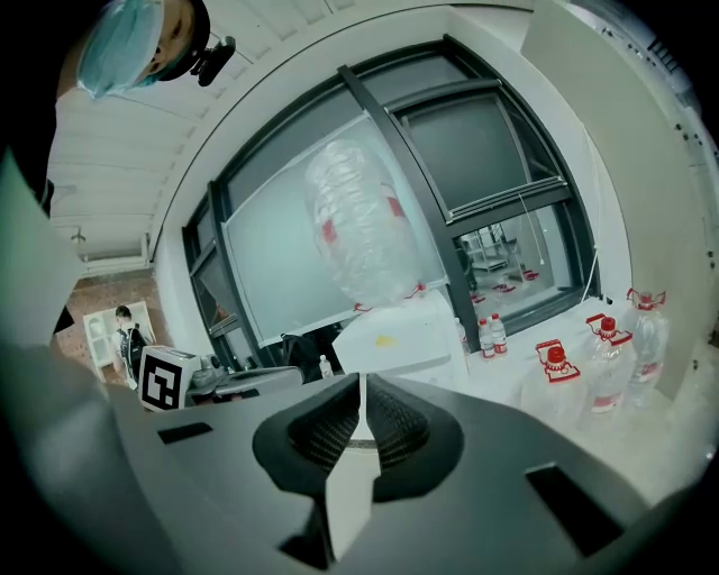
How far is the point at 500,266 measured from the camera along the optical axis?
106.4 cm

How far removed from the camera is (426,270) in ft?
3.17

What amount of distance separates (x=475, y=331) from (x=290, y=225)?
142.6cm

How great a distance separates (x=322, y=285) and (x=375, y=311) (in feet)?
2.47

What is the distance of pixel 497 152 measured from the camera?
0.74 metres

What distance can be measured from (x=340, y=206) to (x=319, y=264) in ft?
2.61

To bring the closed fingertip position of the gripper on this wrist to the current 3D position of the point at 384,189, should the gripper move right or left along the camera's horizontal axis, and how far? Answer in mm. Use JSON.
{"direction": "right", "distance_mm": 65}

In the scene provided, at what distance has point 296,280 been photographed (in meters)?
1.23

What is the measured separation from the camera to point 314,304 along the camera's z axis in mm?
1215

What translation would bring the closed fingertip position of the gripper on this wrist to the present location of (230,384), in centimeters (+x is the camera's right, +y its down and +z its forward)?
(-14.3, 5.8, 4.1)

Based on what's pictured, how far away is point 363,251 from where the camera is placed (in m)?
0.38

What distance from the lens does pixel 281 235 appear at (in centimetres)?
122.2

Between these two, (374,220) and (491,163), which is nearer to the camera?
(374,220)

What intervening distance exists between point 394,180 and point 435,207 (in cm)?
31.5

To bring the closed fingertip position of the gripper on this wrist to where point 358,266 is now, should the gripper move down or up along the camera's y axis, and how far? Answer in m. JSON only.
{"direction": "up", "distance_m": 0.100}

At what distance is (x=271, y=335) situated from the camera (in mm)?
1408

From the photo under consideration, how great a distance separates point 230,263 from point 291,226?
84.0 centimetres

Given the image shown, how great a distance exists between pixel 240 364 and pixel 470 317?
2.43 metres

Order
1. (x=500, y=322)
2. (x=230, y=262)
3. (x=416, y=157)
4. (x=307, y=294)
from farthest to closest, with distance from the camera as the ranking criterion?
1. (x=230, y=262)
2. (x=307, y=294)
3. (x=416, y=157)
4. (x=500, y=322)

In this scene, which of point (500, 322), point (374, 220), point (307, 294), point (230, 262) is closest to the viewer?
point (374, 220)

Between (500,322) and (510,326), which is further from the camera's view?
(510,326)

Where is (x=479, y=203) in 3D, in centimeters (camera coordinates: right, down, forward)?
(63.2, -45.4, 76.3)

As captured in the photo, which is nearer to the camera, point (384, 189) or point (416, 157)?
point (384, 189)

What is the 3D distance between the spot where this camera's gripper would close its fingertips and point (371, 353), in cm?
31.9

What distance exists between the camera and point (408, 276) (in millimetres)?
405

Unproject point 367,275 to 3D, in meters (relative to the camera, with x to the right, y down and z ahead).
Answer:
(0.011, -0.026, 0.385)

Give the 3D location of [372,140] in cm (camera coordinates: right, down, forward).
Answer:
(6.2, -98.5, 93.1)
